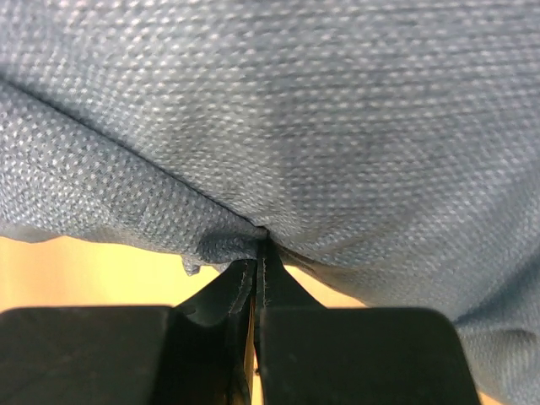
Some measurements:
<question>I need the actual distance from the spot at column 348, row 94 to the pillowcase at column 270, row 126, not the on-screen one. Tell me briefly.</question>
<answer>I'd say 2.0 cm.</answer>
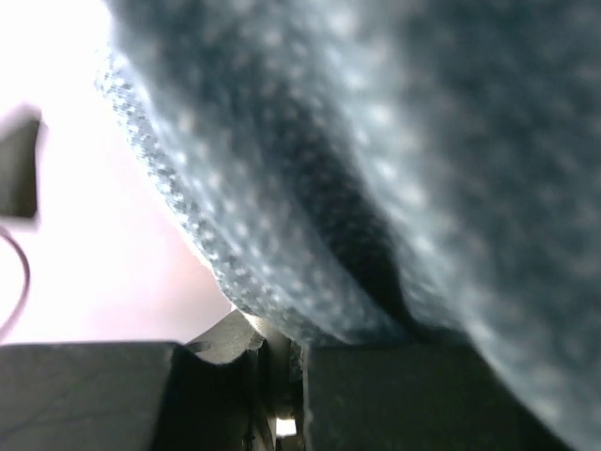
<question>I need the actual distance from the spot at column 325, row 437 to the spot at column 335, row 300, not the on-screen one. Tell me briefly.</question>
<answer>I'd say 4.1 cm.</answer>
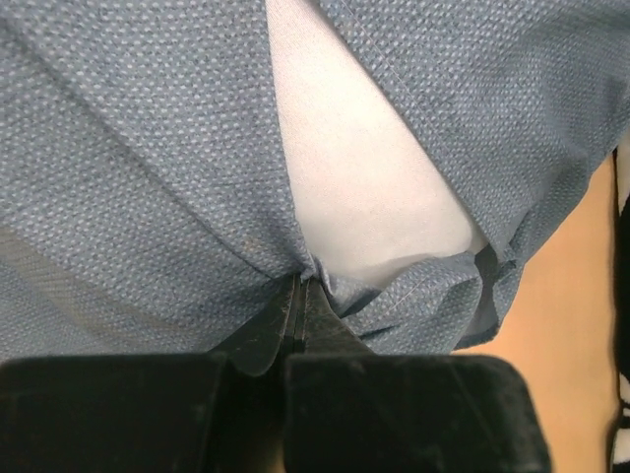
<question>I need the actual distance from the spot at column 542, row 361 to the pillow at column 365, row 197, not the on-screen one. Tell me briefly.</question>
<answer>I'd say 36.1 cm.</answer>
